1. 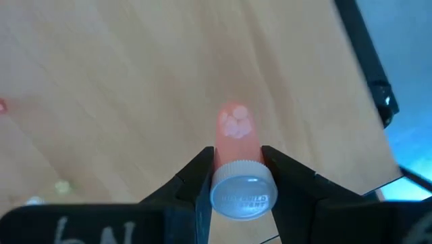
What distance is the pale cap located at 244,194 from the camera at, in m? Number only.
0.083
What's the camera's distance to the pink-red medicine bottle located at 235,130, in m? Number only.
0.109
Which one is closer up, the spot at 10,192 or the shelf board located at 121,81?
shelf board located at 121,81
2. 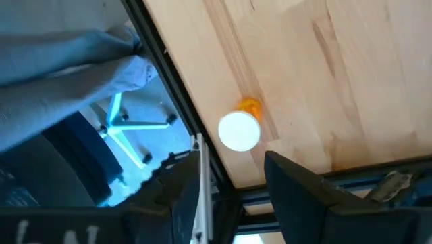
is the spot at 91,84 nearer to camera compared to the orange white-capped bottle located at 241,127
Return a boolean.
false
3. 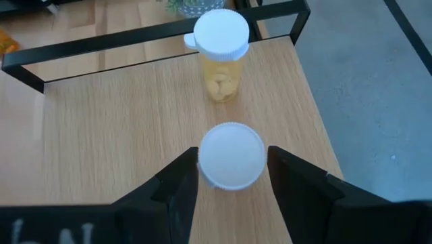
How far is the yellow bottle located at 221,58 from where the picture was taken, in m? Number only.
0.107
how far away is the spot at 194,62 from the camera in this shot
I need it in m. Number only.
0.167
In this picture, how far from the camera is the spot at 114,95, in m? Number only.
0.160
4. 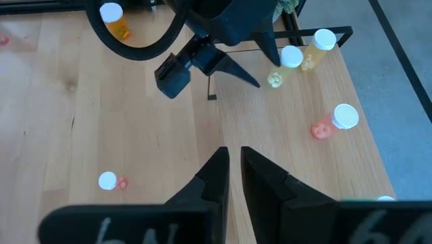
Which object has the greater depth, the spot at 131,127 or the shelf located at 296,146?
spot at 131,127
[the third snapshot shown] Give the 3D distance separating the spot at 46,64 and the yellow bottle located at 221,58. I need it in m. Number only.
0.370
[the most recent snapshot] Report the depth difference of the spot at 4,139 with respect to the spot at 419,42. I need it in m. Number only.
-1.135
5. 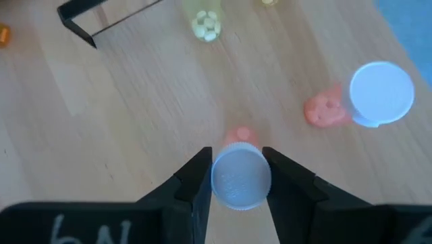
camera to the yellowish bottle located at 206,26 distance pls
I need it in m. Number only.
0.153
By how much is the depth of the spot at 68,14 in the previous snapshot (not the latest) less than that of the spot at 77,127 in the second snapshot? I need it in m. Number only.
0.316
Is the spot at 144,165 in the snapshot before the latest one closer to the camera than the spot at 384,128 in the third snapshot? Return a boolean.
true
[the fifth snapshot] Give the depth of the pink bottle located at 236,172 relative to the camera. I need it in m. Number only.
0.084
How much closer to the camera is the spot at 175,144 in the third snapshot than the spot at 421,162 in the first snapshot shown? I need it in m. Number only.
0.945
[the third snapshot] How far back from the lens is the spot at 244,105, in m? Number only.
0.154
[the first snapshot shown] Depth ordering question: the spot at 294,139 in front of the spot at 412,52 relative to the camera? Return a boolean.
true
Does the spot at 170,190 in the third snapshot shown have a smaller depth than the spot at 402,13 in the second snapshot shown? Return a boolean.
true
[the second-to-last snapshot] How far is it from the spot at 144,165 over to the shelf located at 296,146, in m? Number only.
0.274
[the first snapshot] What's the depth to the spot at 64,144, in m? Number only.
0.320
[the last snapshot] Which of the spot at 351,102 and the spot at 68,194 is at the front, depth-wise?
spot at 351,102
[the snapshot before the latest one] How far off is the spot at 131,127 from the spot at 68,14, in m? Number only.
0.336
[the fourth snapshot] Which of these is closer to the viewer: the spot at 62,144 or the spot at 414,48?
spot at 62,144
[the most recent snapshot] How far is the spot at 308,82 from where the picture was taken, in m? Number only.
0.150
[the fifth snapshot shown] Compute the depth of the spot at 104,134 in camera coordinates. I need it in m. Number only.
0.306
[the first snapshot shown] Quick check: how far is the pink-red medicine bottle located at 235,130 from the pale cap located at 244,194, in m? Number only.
0.035
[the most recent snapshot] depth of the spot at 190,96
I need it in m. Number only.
0.155
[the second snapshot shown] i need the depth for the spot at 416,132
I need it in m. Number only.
0.233
